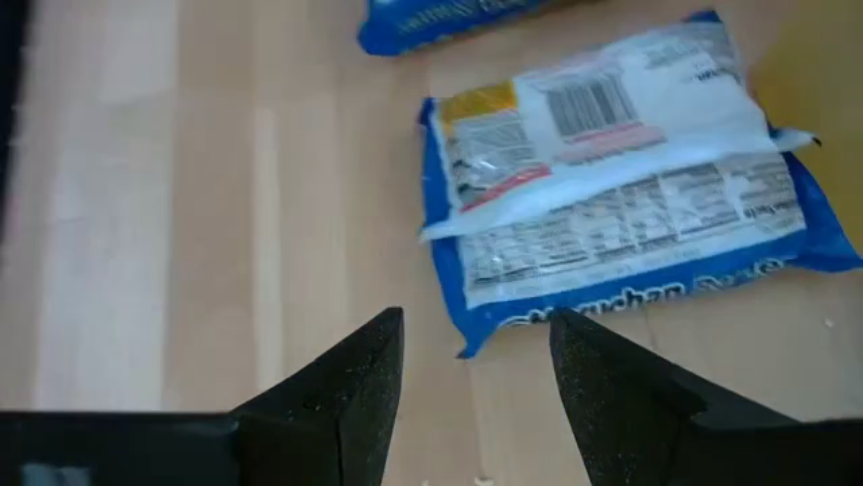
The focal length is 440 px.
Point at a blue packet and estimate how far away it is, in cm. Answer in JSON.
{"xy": [703, 227], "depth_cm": 14.7}
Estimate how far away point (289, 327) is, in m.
0.199
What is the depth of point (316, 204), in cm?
21.3
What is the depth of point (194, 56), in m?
0.249
